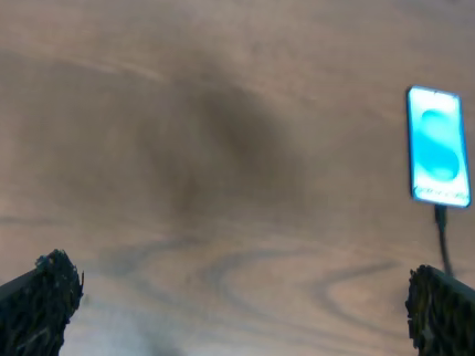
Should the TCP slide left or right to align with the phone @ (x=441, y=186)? right
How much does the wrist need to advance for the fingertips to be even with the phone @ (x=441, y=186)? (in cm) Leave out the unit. 30.5
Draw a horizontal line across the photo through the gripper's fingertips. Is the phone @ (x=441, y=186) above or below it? above
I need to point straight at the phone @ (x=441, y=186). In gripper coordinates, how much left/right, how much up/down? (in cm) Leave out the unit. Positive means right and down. (23.9, 15.1)
